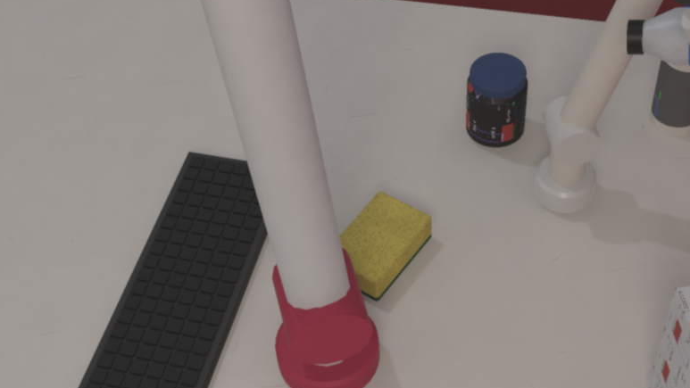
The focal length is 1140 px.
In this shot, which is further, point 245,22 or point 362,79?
point 362,79

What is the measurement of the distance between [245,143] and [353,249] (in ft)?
1.175

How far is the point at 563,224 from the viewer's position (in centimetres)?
129.4

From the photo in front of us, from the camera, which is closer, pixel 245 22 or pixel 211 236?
pixel 245 22

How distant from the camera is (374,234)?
1.256m

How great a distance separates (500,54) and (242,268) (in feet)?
1.283

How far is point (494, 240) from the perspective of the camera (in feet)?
4.218

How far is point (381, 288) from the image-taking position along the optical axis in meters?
1.232

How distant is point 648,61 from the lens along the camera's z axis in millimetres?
1453

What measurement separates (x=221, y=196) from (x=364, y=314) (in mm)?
317

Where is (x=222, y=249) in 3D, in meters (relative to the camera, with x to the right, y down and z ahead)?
(-0.138, 0.062, 1.281)

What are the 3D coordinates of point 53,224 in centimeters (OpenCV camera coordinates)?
(-34.5, 3.6, 134.3)

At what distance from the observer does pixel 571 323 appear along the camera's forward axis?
1.208m

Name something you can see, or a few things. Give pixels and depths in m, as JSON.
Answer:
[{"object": "bottle", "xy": [674, 41], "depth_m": 0.953}, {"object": "sponge", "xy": [384, 242], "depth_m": 1.248}, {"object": "keyboard", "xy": [178, 301], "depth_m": 1.239}, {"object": "jar", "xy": [496, 100], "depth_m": 1.311}]

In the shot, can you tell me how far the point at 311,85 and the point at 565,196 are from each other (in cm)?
37.3

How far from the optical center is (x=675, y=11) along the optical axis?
0.961 metres

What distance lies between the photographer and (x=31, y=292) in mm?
1280
